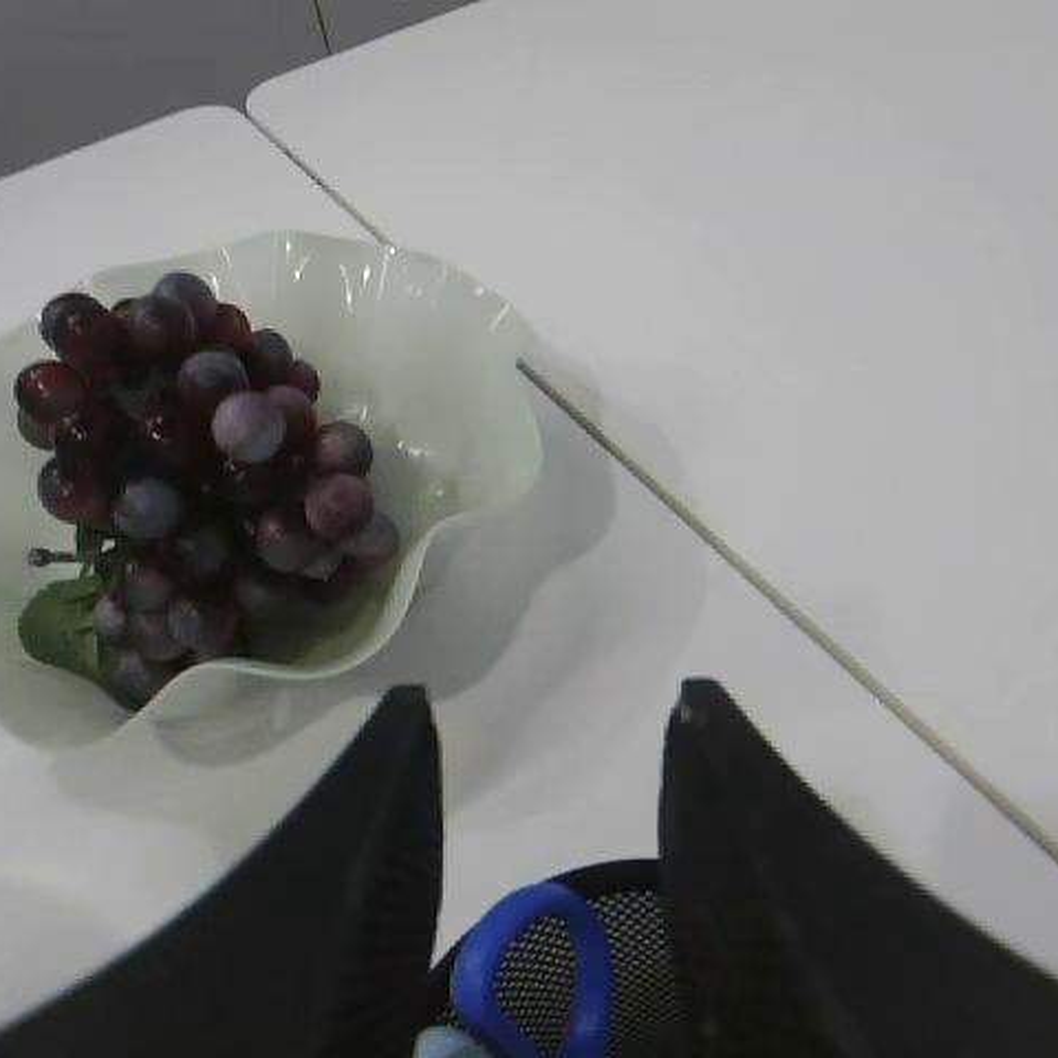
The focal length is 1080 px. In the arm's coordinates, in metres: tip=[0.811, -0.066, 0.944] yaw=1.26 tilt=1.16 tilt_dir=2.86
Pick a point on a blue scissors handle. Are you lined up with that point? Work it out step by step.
Blue scissors handle: at (530, 900)
Going straight down, the gripper lands at: (570, 943)
Offset right in the picture ≈ -0.007 m
Offset up in the picture ≈ 0.004 m
Picture right, in the arm's axes = (cos(yaw), sin(yaw)) = (cos(1.26), sin(1.26)) = (0.306, 0.952)
Picture up, in the arm's axes = (-sin(yaw), cos(yaw)) = (-0.952, 0.306)
Move = offset right * picture right + offset up * picture up = -0.007 * (0.306, 0.952) + 0.004 * (-0.952, 0.306) = (-0.006, -0.005) m
Target = tip + move = (0.811, -0.066) + (-0.006, -0.005) = (0.805, -0.071) m
Length of the move = sqrt((-0.006)^2 + (-0.005)^2) = 0.008 m
Lined up (within 0.02 m)? 0.008 < 0.02, so yes
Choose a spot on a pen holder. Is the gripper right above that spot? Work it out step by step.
Pen holder: at (622, 871)
Going straight down, the gripper lands at: (570, 943)
Offset right in the picture ≈ 0.008 m
Offset up in the picture ≈ 0.010 m
Picture right, in the arm's axes = (cos(yaw), sin(yaw)) = (cos(1.26), sin(1.26)) = (0.306, 0.952)
Picture up, in the arm's axes = (-sin(yaw), cos(yaw)) = (-0.952, 0.306)
Move = offset right * picture right + offset up * picture up = 0.008 * (0.306, 0.952) + 0.010 * (-0.952, 0.306) = (-0.007, 0.011) m
Target = tip + move = (0.811, -0.066) + (-0.007, 0.011) = (0.804, -0.055) m
Length of the move = sqrt((-0.007)^2 + 0.011^2) = 0.013 m
Lined up (within 0.02 m)? 0.013 < 0.02, so yes
